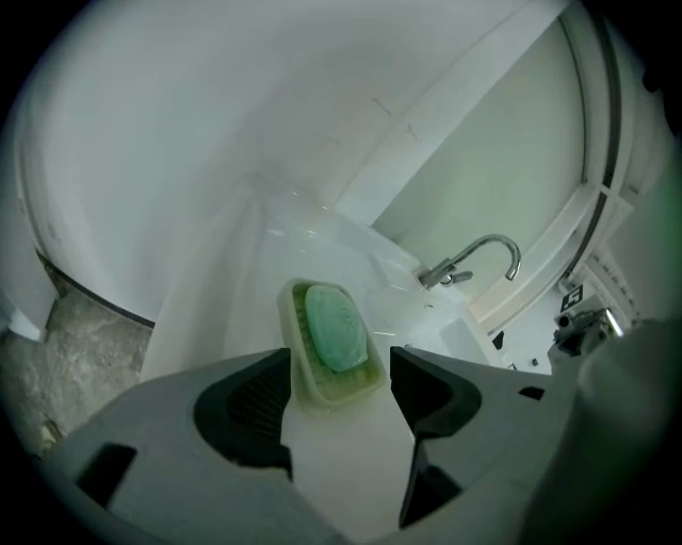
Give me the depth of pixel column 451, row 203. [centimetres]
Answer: 47.7 centimetres.
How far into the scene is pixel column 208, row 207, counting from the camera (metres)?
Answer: 0.167 metres.
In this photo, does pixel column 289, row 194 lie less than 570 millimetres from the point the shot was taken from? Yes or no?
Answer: Yes.
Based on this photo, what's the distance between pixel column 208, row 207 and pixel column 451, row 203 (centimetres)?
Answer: 65.5 centimetres.
